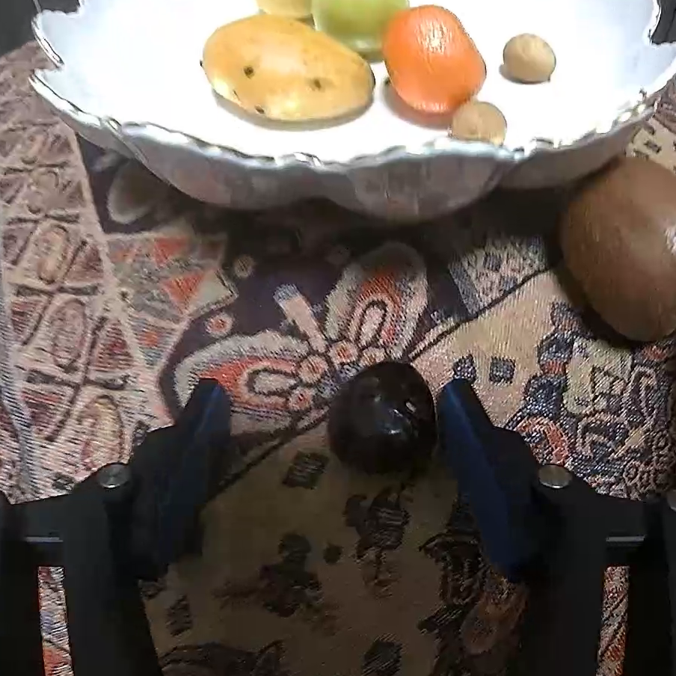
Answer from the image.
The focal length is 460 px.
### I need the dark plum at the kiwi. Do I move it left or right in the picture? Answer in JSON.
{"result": "right"}

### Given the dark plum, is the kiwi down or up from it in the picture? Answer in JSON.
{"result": "up"}

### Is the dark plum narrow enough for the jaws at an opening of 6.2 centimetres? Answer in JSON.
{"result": true}

